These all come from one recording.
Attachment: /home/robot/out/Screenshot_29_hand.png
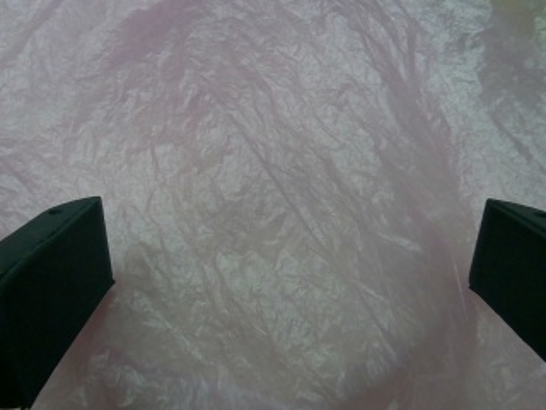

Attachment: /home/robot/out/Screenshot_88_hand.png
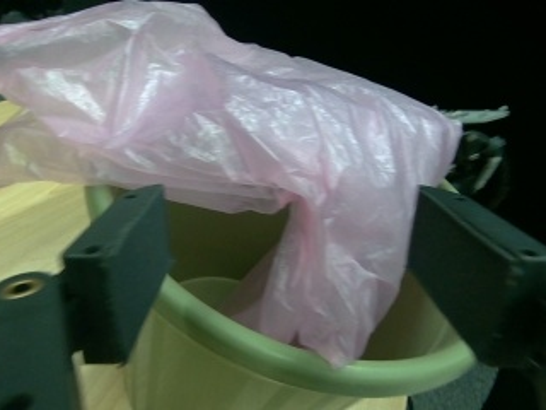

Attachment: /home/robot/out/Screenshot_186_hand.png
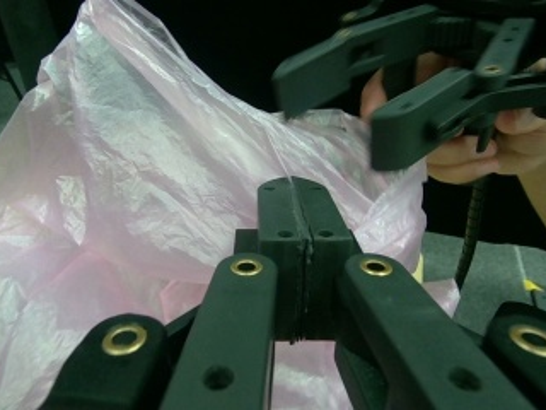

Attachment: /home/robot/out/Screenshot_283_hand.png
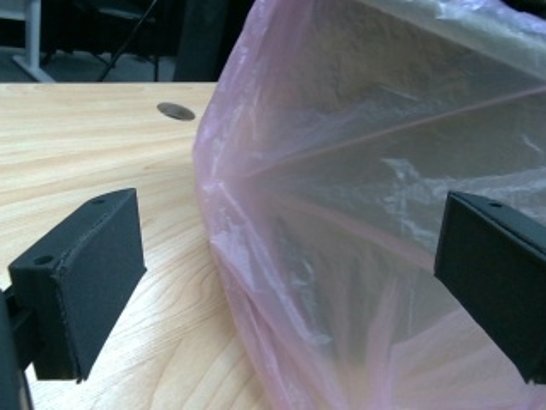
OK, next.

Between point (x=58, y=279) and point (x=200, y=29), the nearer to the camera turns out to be point (x=58, y=279).
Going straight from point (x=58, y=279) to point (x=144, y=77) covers 243.5 centimeters.
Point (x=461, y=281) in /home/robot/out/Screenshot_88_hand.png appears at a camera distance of 8.2 centimeters.
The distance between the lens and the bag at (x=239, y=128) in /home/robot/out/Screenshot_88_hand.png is 13.9 centimeters.
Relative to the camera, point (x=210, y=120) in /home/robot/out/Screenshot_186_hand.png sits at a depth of 14.9 centimeters.
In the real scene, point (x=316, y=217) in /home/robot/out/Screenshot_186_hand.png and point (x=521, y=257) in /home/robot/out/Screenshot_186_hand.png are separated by 163.9 centimeters, point to point.
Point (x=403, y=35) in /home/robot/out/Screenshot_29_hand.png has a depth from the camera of 16.6 centimeters.
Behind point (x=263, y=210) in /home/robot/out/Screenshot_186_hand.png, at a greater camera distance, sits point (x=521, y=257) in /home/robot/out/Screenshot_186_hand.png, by 133.6 centimeters.
